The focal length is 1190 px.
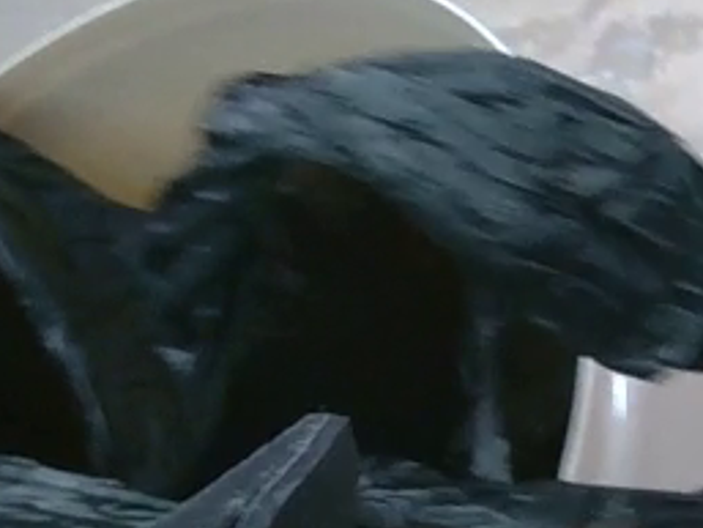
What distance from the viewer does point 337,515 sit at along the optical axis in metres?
0.138

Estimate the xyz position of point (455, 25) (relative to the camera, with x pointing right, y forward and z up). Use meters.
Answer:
(0.023, 0.255, 0.050)

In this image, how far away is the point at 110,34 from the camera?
12.87 inches

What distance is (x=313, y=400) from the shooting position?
8.82 inches

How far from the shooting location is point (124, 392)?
0.881ft

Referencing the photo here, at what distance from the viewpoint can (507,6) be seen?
24.07 inches

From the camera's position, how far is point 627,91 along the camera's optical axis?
542 millimetres

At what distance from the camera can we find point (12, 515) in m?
0.243

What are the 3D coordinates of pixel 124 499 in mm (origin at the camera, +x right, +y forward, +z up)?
(-42, 240, -46)

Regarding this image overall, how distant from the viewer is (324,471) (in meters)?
0.132

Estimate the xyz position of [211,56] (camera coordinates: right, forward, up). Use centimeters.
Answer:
(-3.4, 32.5, 5.4)

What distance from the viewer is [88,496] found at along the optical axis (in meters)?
0.242
